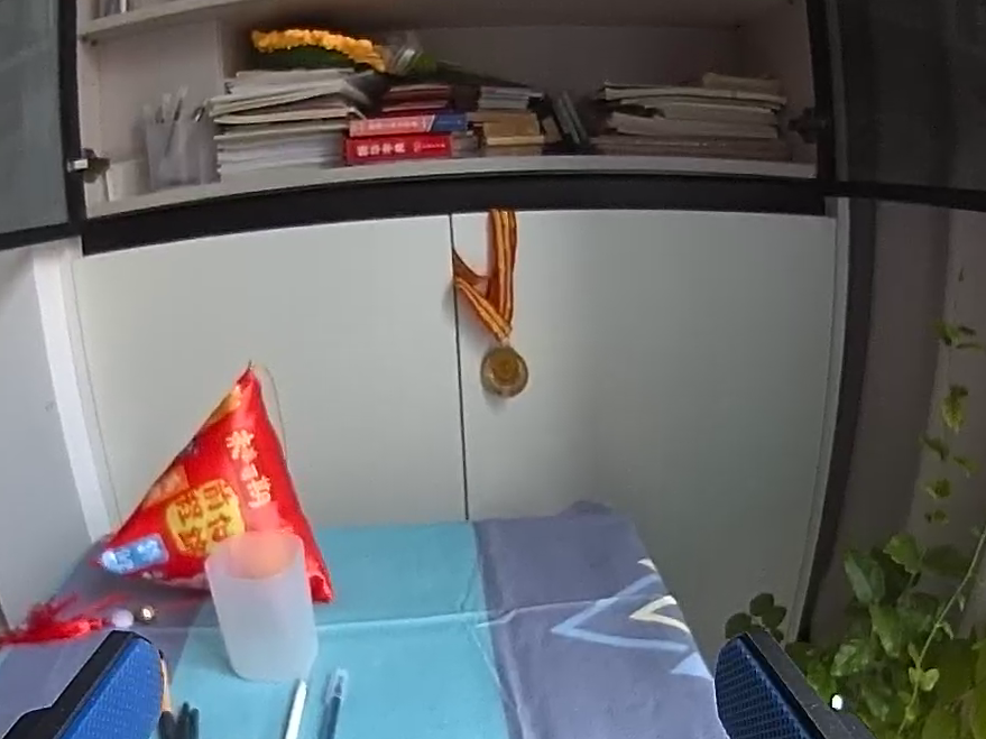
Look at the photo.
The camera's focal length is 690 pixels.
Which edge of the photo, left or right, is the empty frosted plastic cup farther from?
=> right
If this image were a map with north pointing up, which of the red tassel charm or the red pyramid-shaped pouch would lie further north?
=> the red pyramid-shaped pouch
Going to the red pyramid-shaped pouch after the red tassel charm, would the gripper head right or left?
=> right
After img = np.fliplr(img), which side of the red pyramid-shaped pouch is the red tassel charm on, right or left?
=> right
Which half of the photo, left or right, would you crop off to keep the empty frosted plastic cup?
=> right
